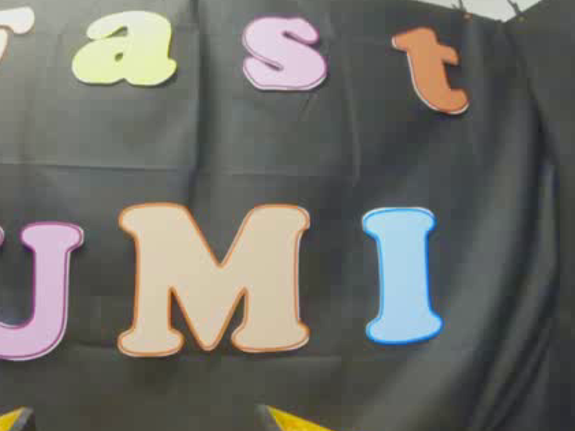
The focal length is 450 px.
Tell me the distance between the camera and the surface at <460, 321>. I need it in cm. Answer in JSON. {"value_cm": 83.4}
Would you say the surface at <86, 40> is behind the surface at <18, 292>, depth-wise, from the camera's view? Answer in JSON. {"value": true}
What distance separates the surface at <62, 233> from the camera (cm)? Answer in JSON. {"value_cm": 72.8}
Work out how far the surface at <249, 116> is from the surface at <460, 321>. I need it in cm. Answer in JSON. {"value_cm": 63.1}
